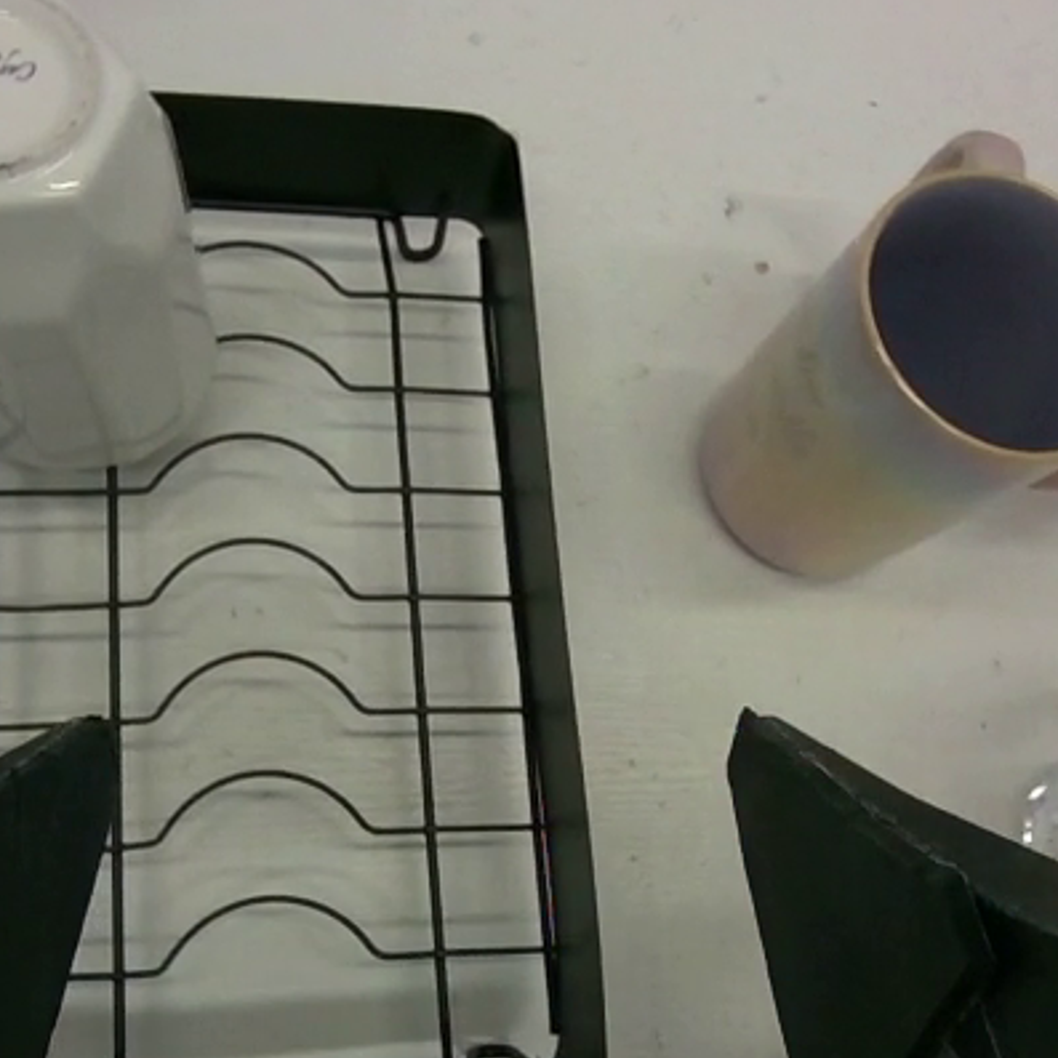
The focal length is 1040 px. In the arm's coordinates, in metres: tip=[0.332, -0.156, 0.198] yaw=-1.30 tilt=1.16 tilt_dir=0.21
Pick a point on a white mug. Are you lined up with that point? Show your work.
White mug: pixel (3, 177)
Spot straight below the gripper: (346, 886)
Gap right in the image ≈ -0.083 m
Gap up in the image ≈ 0.129 m
Image right, in the arm's axes = (cos(yaw), sin(yaw)) = (cos(-1.30), sin(-1.30)) = (0.267, -0.964)
Image up, in the arm's axes = (-sin(yaw), cos(yaw)) = (0.964, 0.267)
Move = gap right × image right + gap up × image up = -0.083 × (0.267, -0.964) + 0.129 × (0.964, 0.267) = (0.102, 0.114) m
Goal = tip + move = (0.332, -0.156) + (0.102, 0.114) = (0.434, -0.042) m
Distance to move = √(0.102² + 0.114²) = 0.153 m
Lined up (within 0.02 m)? 0.153 ≥ 0.02, so no
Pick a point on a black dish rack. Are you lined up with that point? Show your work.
Black dish rack: pixel (411, 190)
Spot straight below the gripper: (346, 886)
Gap right in the image ≈ 0.010 m
Gap up in the image ≈ 0.222 m
Image right, in the arm's axes = (cos(yaw), sin(yaw)) = (cos(-1.30), sin(-1.30)) = (0.267, -0.964)
Image up, in the arm's axes = (-sin(yaw), cos(yaw)) = (0.964, 0.267)
Move = gap right × image right + gap up × image up = 0.010 × (0.267, -0.964) + 0.222 × (0.964, 0.267) = (0.217, 0.050) m
Goal = tip + move = (0.332, -0.156) + (0.217, 0.050) = (0.549, -0.106) m
Distance to move = √(0.217² + 0.050²) = 0.223 m
Lined up (within 0.02 m)? 0.223 ≥ 0.02, so no
